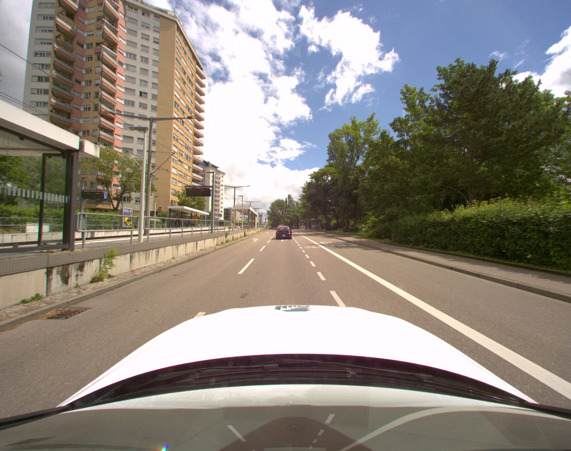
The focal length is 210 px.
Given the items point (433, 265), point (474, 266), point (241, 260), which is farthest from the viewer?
point (241, 260)

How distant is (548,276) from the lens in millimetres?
5495

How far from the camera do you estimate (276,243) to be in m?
17.6

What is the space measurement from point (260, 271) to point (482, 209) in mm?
9184

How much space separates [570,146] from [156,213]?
6409 cm

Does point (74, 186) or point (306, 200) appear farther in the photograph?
point (306, 200)

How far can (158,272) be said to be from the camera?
7110mm

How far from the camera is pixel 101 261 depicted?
5.66 meters

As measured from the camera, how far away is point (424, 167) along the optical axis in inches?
591

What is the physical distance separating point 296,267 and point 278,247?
22.5 feet

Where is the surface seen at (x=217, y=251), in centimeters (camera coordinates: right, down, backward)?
(-420, 160, -1253)

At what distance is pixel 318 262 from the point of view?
28.0 feet

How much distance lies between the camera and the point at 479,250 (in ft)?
28.0

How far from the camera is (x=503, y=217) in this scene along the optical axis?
7449 mm

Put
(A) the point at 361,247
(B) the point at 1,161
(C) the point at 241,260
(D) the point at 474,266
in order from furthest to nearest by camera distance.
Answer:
(B) the point at 1,161, (A) the point at 361,247, (C) the point at 241,260, (D) the point at 474,266

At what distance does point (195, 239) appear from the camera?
11.4m

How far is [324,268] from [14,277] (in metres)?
7.05

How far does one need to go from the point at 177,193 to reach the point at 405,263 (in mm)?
52523

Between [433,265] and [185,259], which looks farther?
[185,259]

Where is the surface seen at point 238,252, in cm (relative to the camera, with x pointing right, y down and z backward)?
(-292, 158, -1224)

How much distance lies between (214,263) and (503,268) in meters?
9.79

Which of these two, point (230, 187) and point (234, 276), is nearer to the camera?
point (234, 276)

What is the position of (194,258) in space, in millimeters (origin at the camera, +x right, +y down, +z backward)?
(-4405, 1587, -9937)
